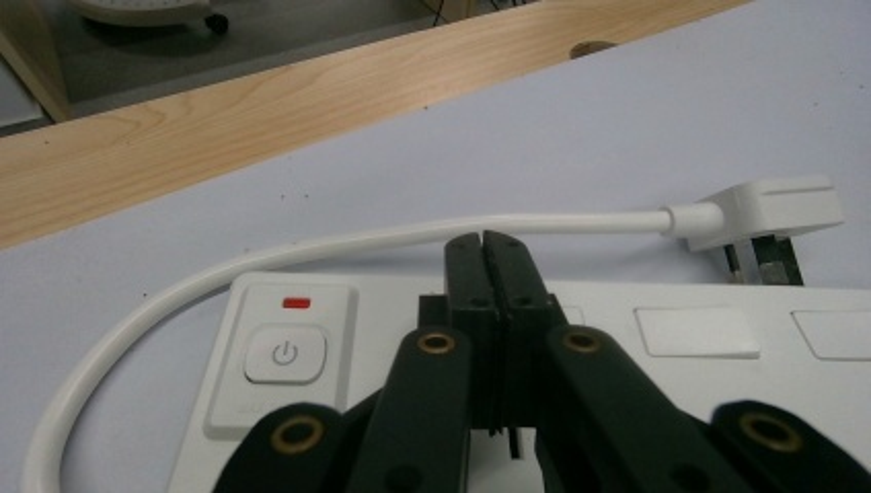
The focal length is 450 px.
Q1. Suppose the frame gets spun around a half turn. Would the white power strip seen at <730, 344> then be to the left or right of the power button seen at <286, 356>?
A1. left

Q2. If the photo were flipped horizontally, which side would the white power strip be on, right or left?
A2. left

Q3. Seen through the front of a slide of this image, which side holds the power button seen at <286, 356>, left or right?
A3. left

